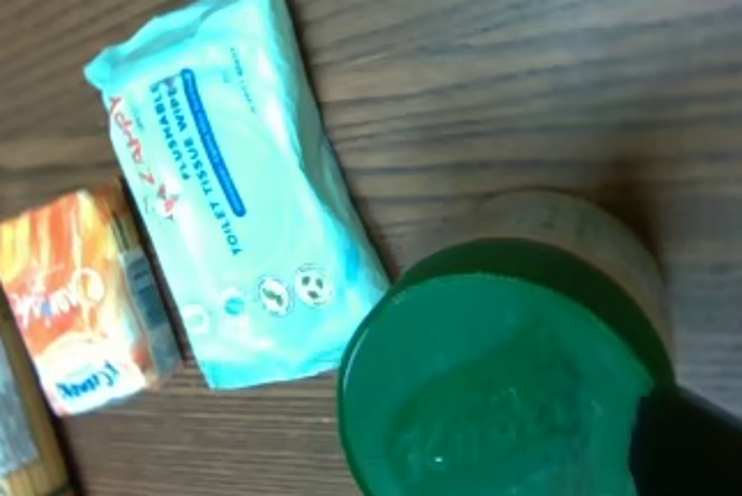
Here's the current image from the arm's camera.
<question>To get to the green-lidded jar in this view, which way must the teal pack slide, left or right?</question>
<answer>right</answer>
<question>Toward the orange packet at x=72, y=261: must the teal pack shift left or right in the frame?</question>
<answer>left</answer>
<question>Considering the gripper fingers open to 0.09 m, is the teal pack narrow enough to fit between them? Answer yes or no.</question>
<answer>Yes</answer>
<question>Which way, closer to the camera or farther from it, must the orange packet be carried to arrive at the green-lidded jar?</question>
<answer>closer</answer>
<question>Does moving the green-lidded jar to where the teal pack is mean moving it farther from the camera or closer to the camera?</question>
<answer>farther</answer>
